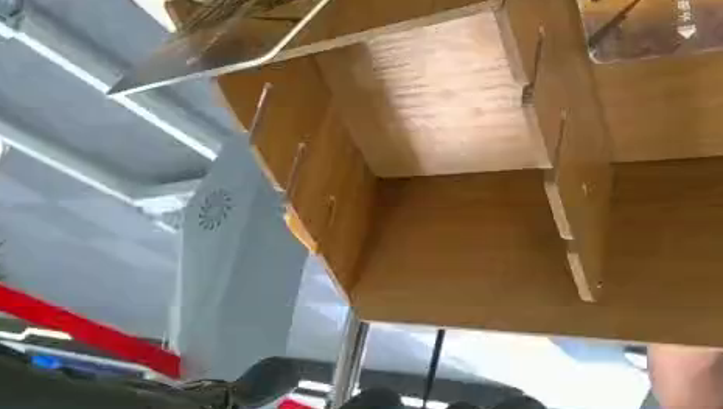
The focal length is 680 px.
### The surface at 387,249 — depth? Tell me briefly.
From the viewpoint of this photo, the surface at 387,249 is 269 mm away.

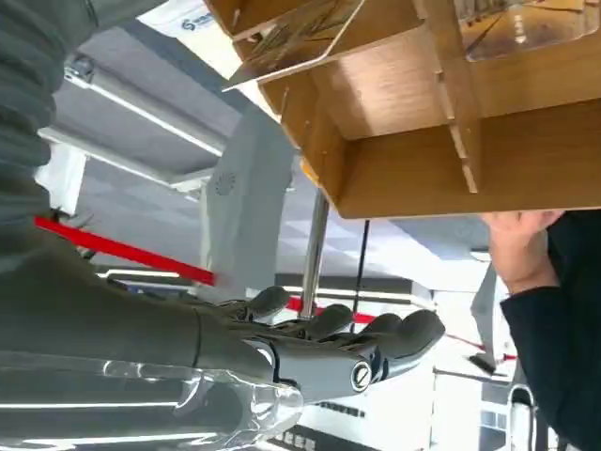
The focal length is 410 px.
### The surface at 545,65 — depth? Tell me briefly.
From the viewpoint of this photo, the surface at 545,65 is 206 mm away.

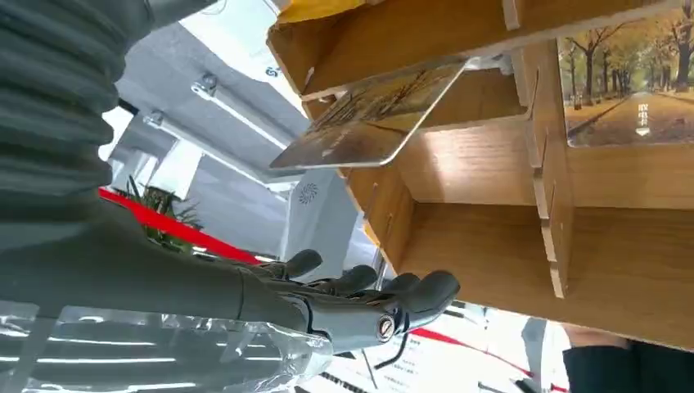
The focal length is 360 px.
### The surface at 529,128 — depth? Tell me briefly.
From the viewpoint of this photo, the surface at 529,128 is 122 mm away.

